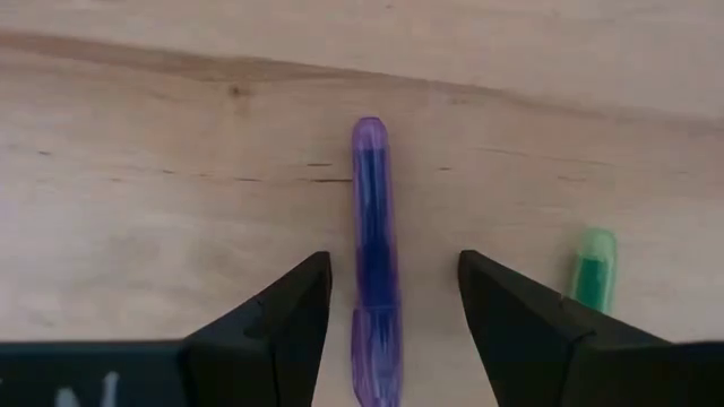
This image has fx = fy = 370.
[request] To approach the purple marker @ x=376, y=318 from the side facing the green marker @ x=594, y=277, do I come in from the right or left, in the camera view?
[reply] right
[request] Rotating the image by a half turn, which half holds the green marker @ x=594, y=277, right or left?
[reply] left
